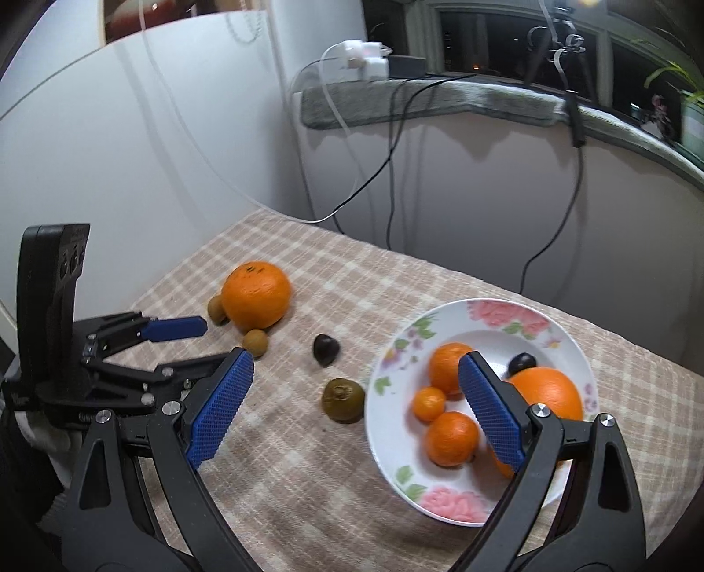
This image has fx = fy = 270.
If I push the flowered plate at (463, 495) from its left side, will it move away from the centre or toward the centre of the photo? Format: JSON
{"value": "away from the centre"}
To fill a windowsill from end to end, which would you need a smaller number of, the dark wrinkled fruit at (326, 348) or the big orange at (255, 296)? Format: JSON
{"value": "the big orange"}
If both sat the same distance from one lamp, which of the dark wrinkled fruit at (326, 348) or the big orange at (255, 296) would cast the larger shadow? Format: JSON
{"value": "the big orange"}
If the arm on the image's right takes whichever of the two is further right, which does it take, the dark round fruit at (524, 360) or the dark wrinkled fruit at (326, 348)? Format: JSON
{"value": "the dark round fruit"}
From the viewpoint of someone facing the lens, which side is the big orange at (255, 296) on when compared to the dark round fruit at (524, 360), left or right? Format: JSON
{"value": "right"}
